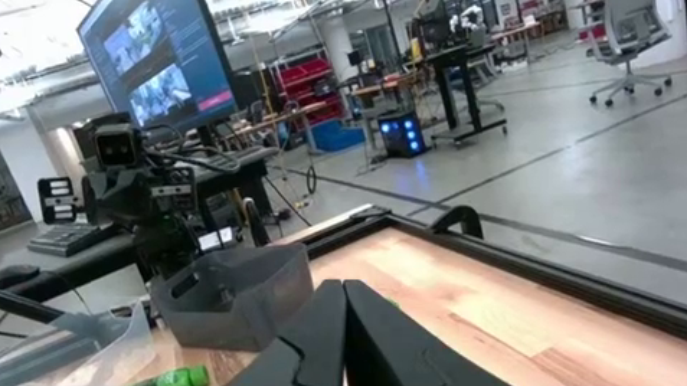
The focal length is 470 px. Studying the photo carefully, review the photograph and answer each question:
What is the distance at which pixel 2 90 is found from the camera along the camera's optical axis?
4502mm

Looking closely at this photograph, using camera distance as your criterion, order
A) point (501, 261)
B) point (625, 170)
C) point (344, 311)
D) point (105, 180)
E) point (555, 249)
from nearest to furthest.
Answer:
point (344, 311)
point (105, 180)
point (501, 261)
point (555, 249)
point (625, 170)

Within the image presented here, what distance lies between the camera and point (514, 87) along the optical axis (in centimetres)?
597.3

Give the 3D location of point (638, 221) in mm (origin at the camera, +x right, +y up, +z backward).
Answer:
(1547, -153, -2601)

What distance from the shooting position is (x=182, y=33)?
42.59 inches

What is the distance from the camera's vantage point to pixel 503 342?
0.446 metres

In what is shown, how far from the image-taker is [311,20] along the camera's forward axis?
17.521 ft

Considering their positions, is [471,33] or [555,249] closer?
[555,249]

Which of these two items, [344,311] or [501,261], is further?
[501,261]

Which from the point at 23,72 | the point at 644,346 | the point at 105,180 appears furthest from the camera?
the point at 23,72

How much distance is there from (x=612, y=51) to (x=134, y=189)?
4995 mm

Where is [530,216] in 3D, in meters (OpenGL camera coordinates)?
(1.146, -0.151, -2.997)

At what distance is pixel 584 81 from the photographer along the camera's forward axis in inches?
219.13

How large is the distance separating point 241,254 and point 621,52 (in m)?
4.886

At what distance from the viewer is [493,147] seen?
4568 mm

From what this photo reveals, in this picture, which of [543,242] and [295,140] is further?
[295,140]

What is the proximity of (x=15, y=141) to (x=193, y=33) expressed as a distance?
15.482 feet

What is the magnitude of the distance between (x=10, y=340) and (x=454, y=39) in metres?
4.765

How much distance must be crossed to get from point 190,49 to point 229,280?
0.644 metres

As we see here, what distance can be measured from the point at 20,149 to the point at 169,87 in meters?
4.541

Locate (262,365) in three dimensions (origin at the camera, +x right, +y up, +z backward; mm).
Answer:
(-11, -24, -63)

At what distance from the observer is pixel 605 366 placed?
1.260 feet

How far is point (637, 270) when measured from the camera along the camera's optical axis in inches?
85.23
